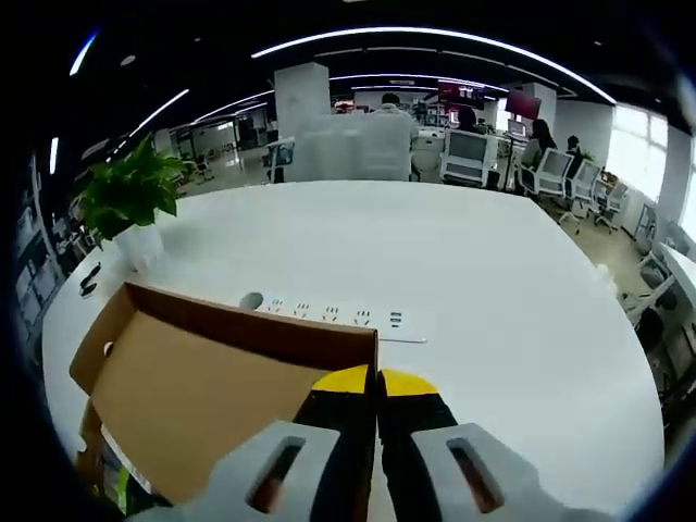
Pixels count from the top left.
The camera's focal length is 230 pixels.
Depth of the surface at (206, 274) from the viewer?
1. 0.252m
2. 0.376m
2
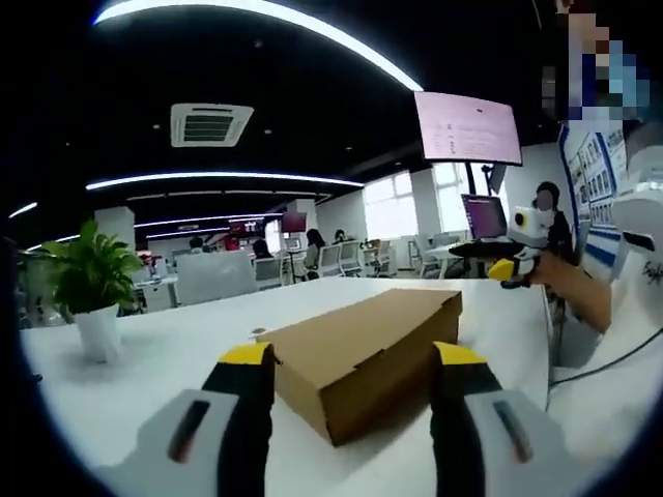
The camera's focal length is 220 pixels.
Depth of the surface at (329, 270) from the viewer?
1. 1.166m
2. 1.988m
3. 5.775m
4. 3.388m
4
